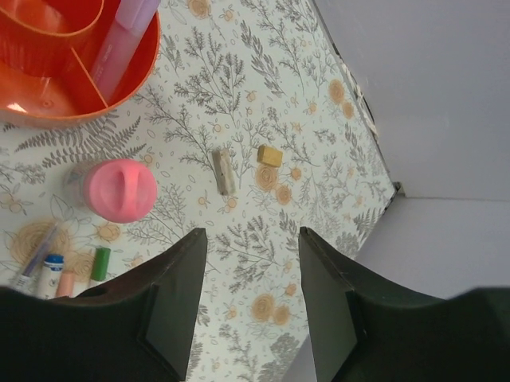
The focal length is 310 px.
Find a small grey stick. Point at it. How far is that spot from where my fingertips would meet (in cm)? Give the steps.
Where the fingertips would meet: at (252, 234), depth ≈ 14.9 cm
Small grey stick: at (225, 171), depth ≈ 36.5 cm
Ahead = object depth − fingertip depth = 36.5 − 14.9 = 21.6 cm
Right of the fingertips ≈ -3.4 cm
Down from the fingertips ≈ -4.6 cm
Distance = √(ahead² + right² + down²) = √(21.6² + (-3.4)² + (-4.6)²) = 22.3 cm
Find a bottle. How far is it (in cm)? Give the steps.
Location: (119, 189)
Edges: (108, 161), (112, 221)
Apparent size = √((112 − 108)² + (221 − 161)²) = 60 px
Real size ≈ 3.7 cm
Depth = focal length × real size ÷ apparent size = 310 × 3.7 ÷ 60 = 19.1 cm
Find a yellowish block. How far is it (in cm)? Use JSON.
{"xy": [269, 156], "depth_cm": 41.3}
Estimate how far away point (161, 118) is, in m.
0.34
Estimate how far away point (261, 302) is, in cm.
43.4
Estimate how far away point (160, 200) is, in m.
0.34
